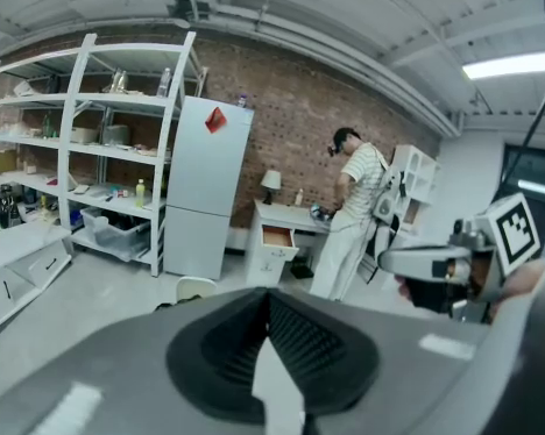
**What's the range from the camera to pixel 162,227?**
Roughly 4.6 ft from the viewpoint.

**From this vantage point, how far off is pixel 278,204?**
Depth: 7.0 ft.

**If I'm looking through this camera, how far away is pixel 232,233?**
6.9 ft.

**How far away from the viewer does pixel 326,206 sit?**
Roughly 7.7 ft from the viewpoint.

